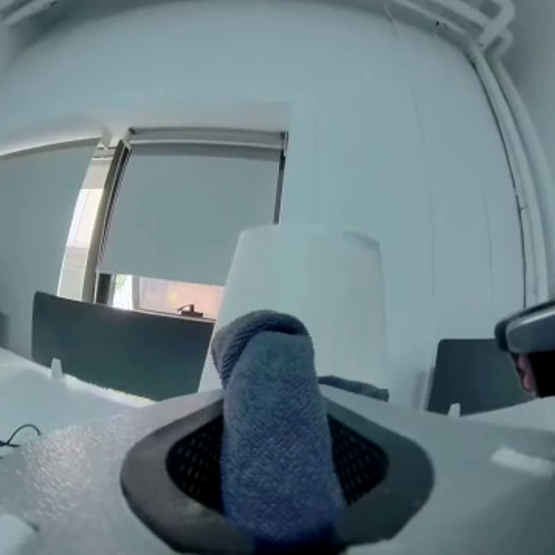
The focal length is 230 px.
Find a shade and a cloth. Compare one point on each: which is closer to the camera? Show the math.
Shade: at (320, 275), depth ≈ 13.6 cm
Cloth: at (272, 399), depth ≈ 5.4 cm
Depths: 5.4 < 13.6
Answer: cloth
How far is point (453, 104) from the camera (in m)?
0.821
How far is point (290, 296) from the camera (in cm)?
13.4
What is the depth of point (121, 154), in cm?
91.0
